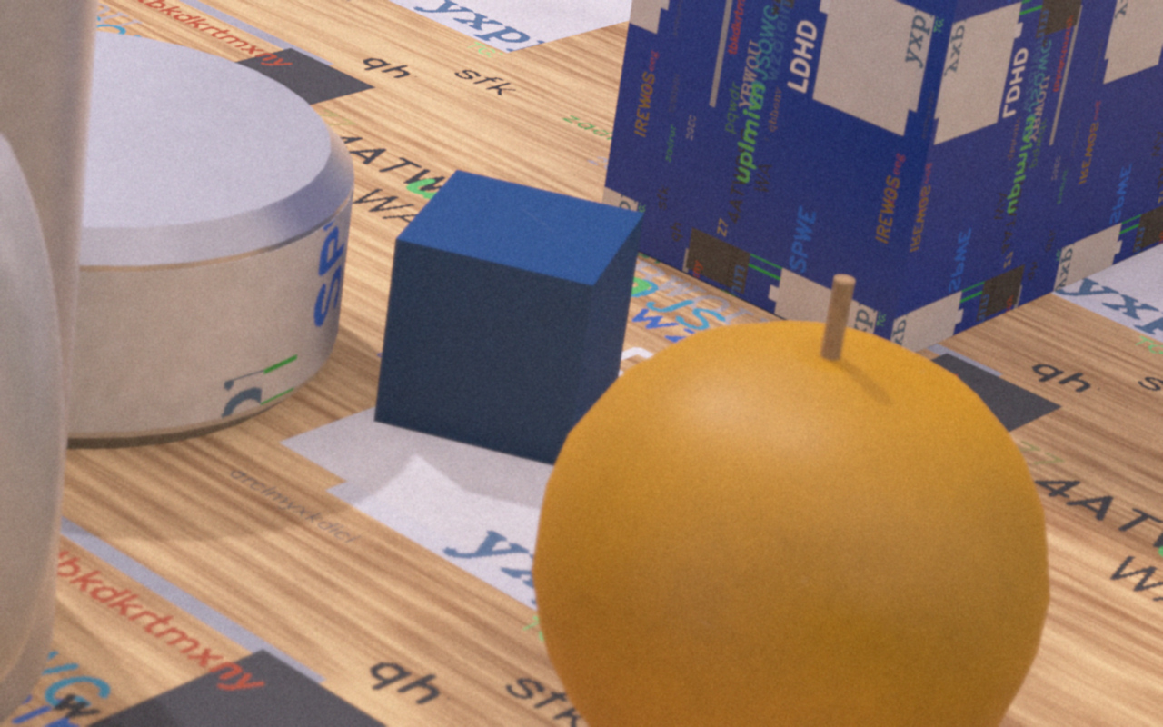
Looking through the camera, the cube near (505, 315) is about 0.459 meters away.
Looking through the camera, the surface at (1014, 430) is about 0.499 meters away.
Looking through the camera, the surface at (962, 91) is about 0.497 meters away.
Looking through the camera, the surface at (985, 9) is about 0.492 meters away.
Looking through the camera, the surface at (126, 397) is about 0.445 meters away.
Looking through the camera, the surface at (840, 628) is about 0.357 meters away.
